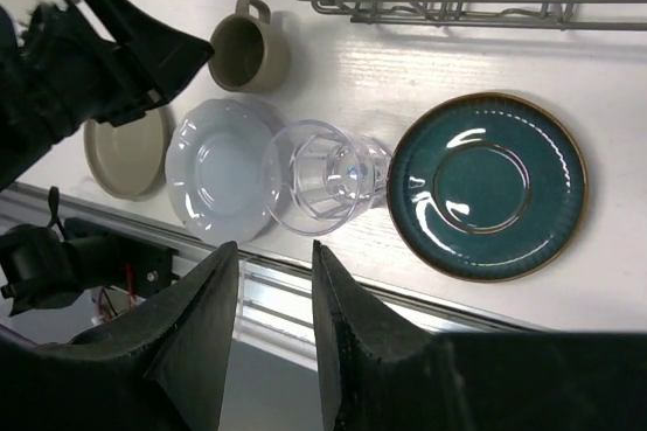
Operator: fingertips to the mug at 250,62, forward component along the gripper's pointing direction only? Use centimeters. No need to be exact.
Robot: 29 centimetres
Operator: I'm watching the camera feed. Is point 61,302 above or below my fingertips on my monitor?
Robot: below
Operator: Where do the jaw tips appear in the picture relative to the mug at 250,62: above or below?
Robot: below
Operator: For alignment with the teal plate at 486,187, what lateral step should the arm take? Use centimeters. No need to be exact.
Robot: right 15 centimetres
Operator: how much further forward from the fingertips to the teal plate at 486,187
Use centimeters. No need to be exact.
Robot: 15 centimetres
